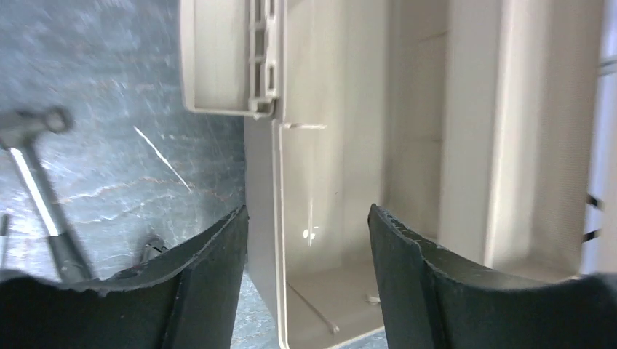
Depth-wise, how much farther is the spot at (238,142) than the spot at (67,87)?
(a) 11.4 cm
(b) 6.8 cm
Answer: b
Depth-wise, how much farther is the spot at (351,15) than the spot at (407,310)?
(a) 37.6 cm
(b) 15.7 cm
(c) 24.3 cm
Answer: c
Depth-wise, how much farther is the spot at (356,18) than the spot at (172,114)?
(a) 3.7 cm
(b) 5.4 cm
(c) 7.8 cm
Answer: c
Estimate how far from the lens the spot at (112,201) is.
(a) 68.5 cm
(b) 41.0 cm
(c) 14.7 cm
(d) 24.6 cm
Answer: d
